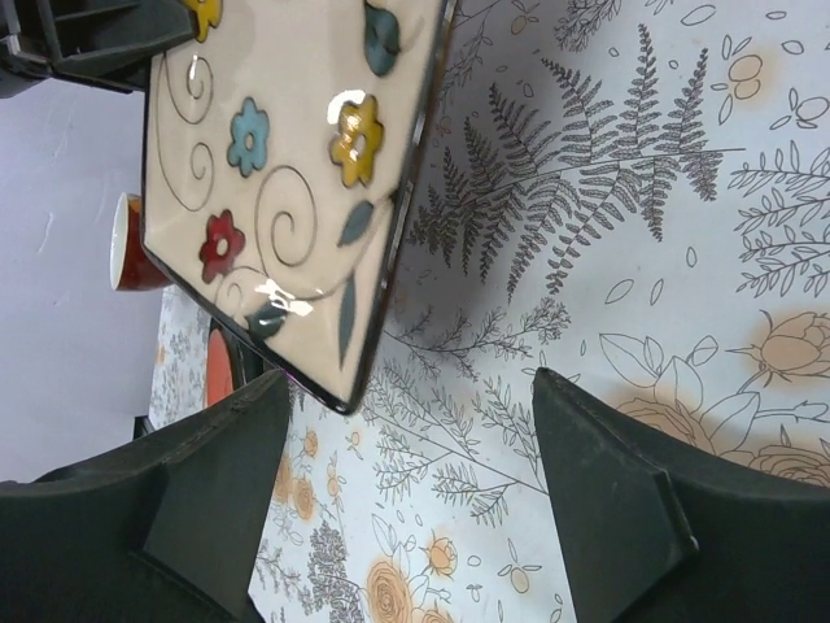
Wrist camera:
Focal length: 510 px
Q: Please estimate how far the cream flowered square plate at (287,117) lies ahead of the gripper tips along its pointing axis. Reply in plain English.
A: 11.8 centimetres more.
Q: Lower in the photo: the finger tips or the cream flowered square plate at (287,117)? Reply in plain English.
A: In the photo, the finger tips appear lower than the cream flowered square plate at (287,117).
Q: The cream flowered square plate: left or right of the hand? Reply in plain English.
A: That's left.
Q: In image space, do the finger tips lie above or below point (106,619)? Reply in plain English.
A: The finger tips appear above point (106,619) in the photo.
